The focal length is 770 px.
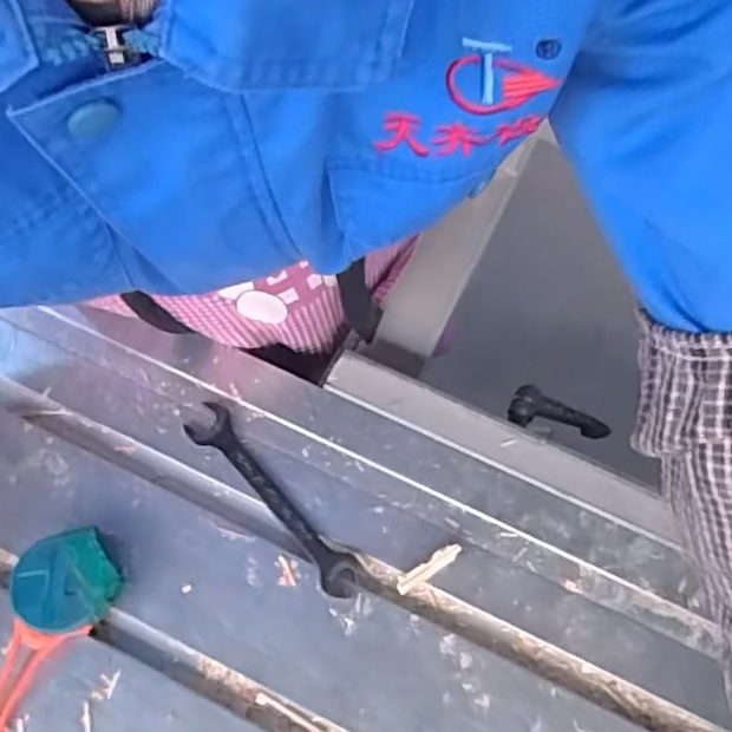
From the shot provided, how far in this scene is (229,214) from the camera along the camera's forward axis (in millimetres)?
282

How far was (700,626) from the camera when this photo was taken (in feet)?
1.739

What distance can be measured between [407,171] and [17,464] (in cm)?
41.9

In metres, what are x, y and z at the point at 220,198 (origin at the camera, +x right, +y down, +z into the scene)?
(-0.051, -0.059, 0.272)

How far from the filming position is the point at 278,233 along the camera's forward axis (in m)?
0.303

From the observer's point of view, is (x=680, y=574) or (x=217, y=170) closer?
(x=217, y=170)

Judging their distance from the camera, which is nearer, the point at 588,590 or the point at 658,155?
the point at 658,155

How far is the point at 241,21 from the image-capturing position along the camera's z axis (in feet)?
0.565

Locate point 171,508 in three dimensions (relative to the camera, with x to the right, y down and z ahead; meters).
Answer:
(-0.140, 0.103, 0.556)

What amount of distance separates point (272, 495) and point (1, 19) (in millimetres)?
422

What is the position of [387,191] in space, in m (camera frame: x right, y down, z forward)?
(0.008, -0.065, 0.286)

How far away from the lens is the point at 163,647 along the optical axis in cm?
52.8

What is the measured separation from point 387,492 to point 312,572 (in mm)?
79

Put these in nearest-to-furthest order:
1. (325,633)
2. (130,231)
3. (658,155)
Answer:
1. (658,155)
2. (130,231)
3. (325,633)

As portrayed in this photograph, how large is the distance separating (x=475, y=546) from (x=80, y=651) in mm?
277

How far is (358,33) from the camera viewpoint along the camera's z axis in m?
0.200

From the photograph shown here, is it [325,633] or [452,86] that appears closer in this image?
[452,86]

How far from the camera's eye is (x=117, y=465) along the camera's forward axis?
0.565m

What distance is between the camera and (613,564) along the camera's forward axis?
547mm

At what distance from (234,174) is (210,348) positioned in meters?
0.362

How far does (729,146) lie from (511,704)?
399mm

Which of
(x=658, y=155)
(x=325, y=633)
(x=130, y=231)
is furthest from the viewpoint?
(x=325, y=633)

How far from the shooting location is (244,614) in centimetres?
52.6
